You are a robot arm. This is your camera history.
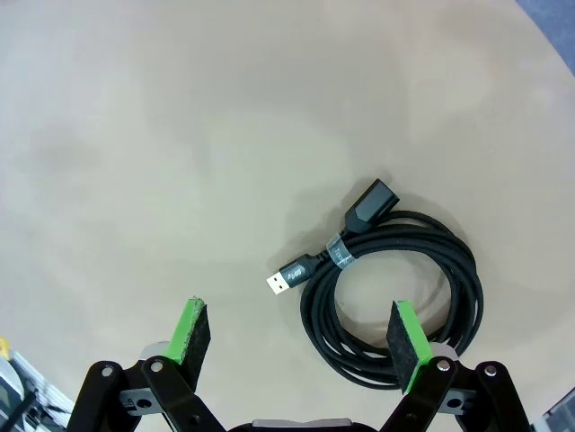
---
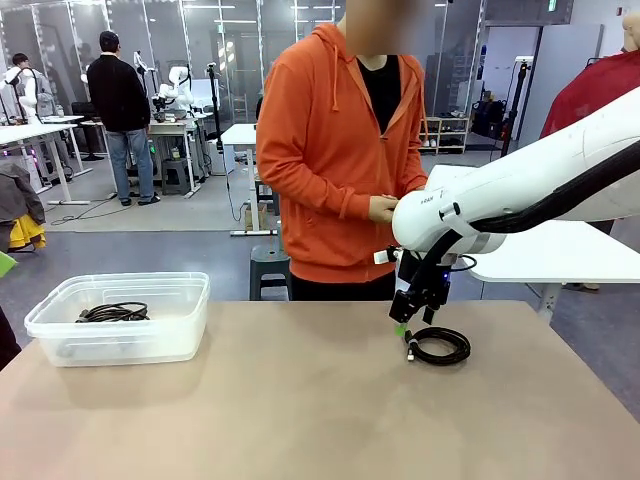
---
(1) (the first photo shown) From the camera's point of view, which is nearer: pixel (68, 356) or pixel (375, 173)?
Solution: pixel (375, 173)
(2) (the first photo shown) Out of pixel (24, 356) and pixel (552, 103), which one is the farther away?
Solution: pixel (24, 356)
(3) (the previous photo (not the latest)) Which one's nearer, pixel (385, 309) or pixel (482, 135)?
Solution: pixel (482, 135)
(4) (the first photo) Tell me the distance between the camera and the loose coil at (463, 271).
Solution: 17.8 centimetres
